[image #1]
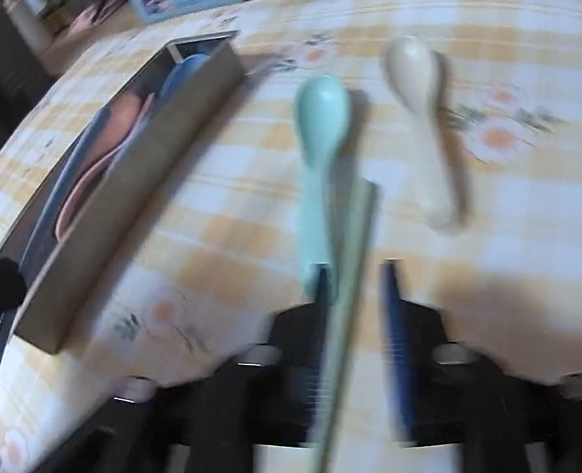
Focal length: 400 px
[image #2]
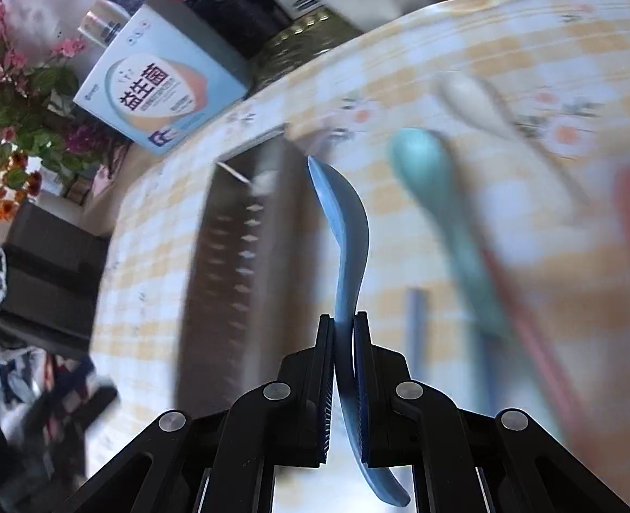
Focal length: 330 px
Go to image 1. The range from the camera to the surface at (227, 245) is 229 millimetres.
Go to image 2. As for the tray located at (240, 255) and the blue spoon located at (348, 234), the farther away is the tray.
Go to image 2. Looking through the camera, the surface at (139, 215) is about 512 millimetres away.
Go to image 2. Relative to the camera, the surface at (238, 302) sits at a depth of 287 millimetres.
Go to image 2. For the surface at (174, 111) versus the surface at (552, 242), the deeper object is the surface at (174, 111).
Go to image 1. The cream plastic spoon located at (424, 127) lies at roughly 197 millimetres from the camera.
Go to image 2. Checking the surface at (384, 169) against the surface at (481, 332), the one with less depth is the surface at (481, 332).
